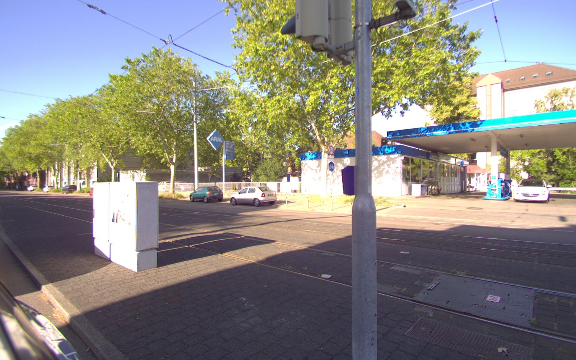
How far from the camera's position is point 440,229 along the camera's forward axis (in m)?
9.06

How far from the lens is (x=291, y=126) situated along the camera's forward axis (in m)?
22.7

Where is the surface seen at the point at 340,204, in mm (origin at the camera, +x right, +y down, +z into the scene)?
(3789, 1655, 19965)

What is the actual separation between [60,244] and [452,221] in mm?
13051

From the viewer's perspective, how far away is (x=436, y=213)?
14669 millimetres

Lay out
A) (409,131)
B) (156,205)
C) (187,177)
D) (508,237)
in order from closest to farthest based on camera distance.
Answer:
(156,205)
(508,237)
(409,131)
(187,177)

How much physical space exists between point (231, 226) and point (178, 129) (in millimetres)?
26628

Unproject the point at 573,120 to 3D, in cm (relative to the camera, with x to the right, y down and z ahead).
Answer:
(1581, -309, 1635)

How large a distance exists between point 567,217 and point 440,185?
19.8m

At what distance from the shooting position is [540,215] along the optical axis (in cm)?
1277

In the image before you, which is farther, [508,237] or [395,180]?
[395,180]

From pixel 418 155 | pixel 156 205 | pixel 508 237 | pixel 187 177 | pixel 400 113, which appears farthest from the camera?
pixel 187 177

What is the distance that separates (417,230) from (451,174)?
30310 millimetres

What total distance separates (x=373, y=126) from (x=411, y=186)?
2453 cm

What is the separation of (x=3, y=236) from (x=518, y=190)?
25.4m

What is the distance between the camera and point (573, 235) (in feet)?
26.7

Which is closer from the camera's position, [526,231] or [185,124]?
[526,231]

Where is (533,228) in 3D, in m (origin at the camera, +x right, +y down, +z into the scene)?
(8.21, 1.58, 9.82)

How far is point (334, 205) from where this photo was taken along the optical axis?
19903mm

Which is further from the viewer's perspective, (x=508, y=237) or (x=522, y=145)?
(x=522, y=145)

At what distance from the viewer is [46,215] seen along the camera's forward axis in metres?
14.2

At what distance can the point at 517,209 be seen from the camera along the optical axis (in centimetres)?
1511

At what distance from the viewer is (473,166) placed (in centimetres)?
4891
